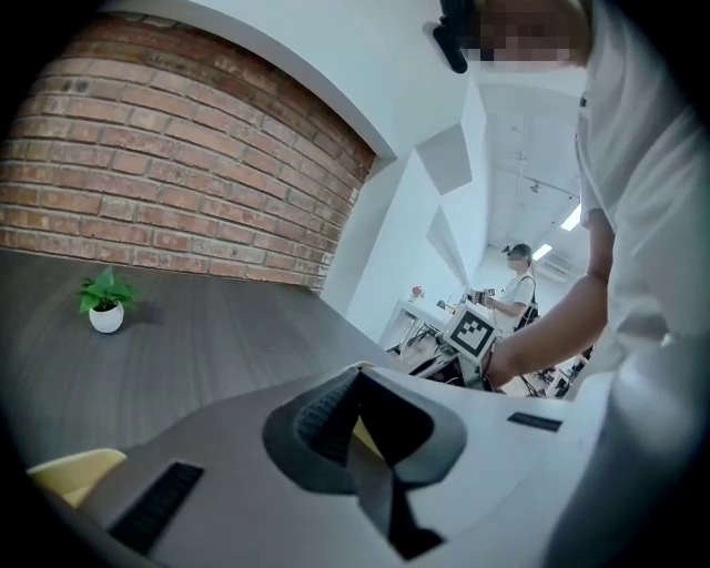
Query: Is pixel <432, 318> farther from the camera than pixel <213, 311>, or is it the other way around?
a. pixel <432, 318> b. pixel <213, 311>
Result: a. pixel <432, 318>
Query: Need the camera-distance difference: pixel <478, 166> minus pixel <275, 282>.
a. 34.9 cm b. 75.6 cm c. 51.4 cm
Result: b. 75.6 cm
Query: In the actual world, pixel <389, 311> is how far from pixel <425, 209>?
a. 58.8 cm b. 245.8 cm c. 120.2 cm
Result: a. 58.8 cm
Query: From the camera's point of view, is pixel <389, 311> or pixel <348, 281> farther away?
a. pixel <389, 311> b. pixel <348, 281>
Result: a. pixel <389, 311>
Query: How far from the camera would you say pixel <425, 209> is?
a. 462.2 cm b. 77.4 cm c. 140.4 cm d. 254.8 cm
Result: b. 77.4 cm
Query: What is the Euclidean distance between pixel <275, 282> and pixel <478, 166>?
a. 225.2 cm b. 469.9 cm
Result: a. 225.2 cm
